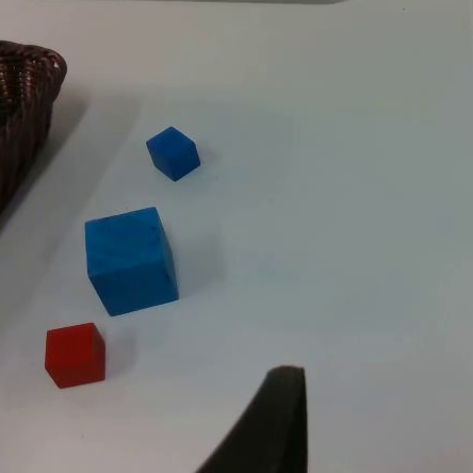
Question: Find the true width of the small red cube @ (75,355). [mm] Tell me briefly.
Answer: The small red cube @ (75,355) is roughly 36 mm across.

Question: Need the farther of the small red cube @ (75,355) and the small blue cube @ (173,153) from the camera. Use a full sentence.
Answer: Comparing how far the small red cube @ (75,355) and the small blue cube @ (173,153) are from the camera, the farther is the small blue cube.

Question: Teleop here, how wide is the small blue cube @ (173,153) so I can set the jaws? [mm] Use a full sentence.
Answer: The estimated width of the small blue cube @ (173,153) is 40 mm.

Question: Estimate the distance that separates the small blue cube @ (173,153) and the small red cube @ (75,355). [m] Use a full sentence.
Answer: In the real scene, the small blue cube @ (173,153) and the small red cube @ (75,355) are separated by 0.187 m, point to point.

